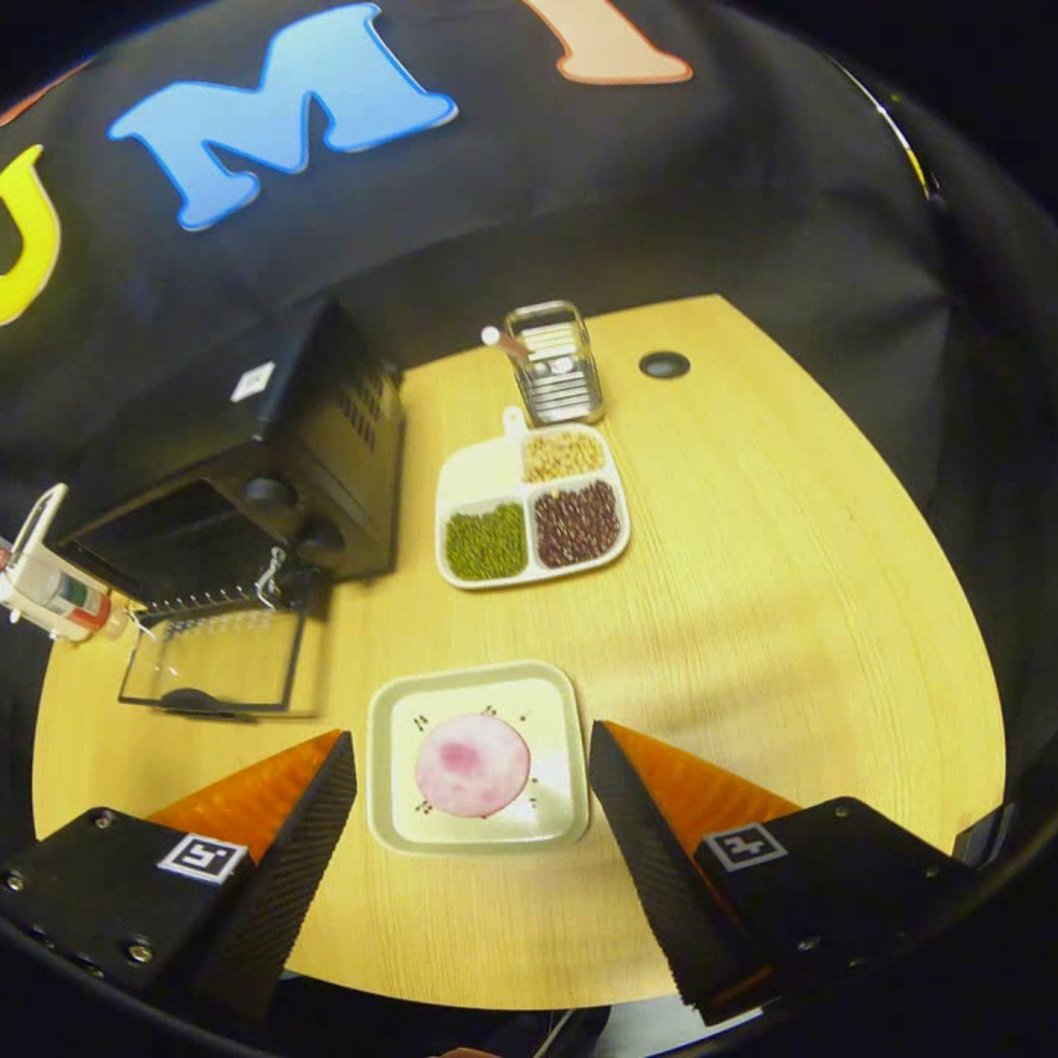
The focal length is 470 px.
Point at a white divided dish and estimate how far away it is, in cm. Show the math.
Position in the image: (479, 479)
Opposite edges: (436, 506), (621, 480)
Span in pixels = √((621 − 436)² + (506 − 480)²) = 187 px
Physical span ≈ 15.7 cm
Depth = focal length × physical span / span in pixels = 470 × 15.7 / 187 = 39.5 cm
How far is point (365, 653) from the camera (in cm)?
36.8
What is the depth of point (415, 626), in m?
0.365
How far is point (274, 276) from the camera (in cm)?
42.9
